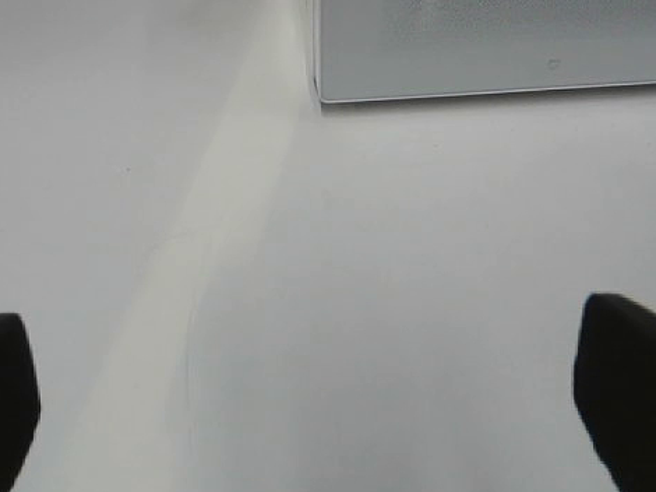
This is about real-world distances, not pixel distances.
How far from the spot at pixel (489, 338) is the spot at pixel (500, 234)?
=> 8.2 cm.
How far does the camera sit from the spot at pixel (179, 80)?
=> 56.7 cm.
How much distance separates the camera from the spot at pixel (244, 491)?
=> 35.8 cm.
Estimate the true distance between the spot at pixel (179, 80) and the spot at pixel (244, 491).
=> 34.5 cm.
depth from camera for the spot at pixel (311, 326)
=> 41.9 cm.
What's the 3D distance the spot at pixel (311, 326) to the spot at pixel (11, 245)?
=> 21.1 cm.
I'd like the distance from the camera to the spot at pixel (500, 234).
=> 46.3 cm.
How far from the camera would you say the spot at pixel (11, 245) is?
=> 45.8 cm.
